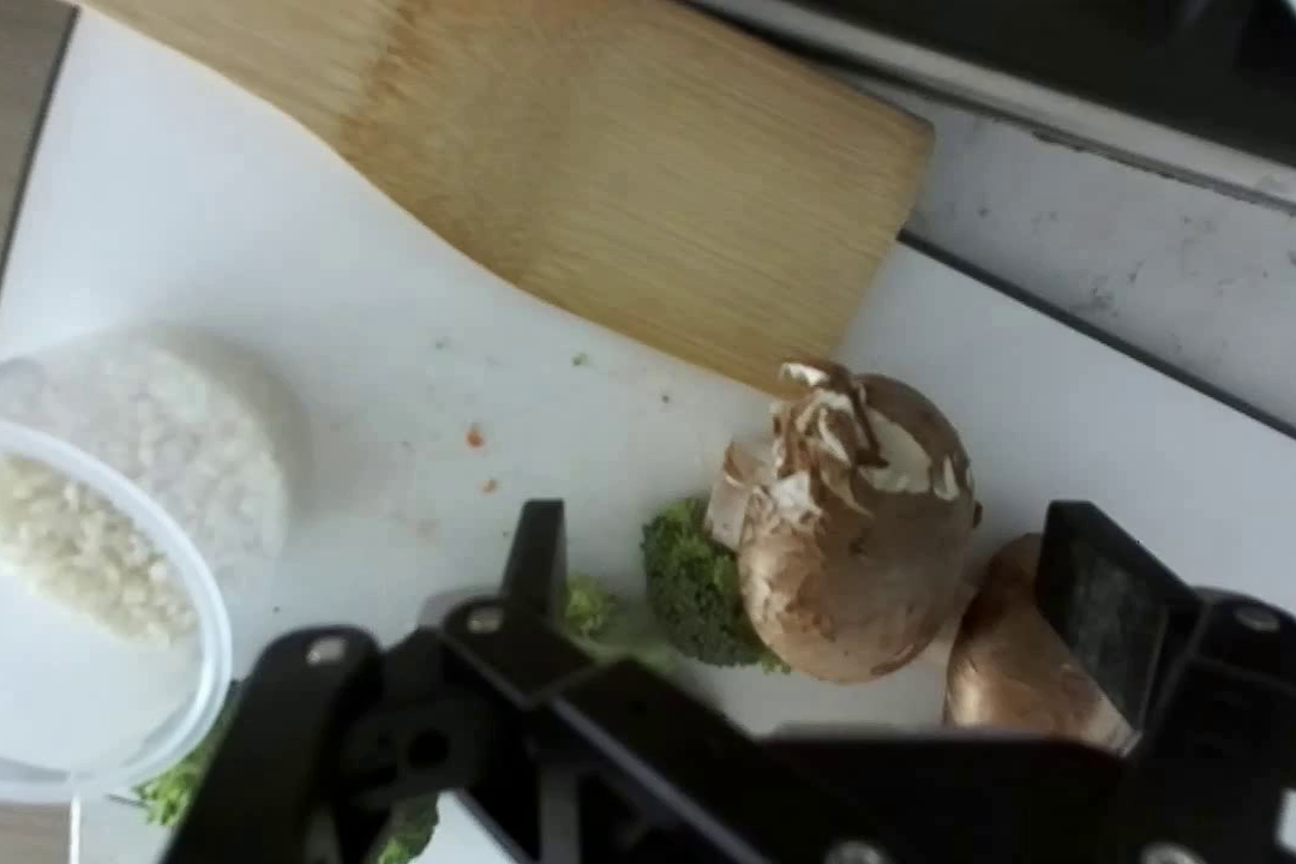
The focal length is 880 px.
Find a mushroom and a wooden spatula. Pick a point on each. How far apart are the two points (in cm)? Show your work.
Mushroom: pixel (849, 508), depth ≈ 14.5 cm
Wooden spatula: pixel (646, 166), depth ≈ 15.9 cm
Offset across the image ≈ 6.9 cm
Depth offset = 15.9 − 14.5 = 1.4 cm
Straight-line distance = √(offset across the image² + depth offset²) = √(6.9² + 1.4²) = 7.0 cm
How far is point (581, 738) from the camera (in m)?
0.089
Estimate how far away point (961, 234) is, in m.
0.185
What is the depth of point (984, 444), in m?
0.198
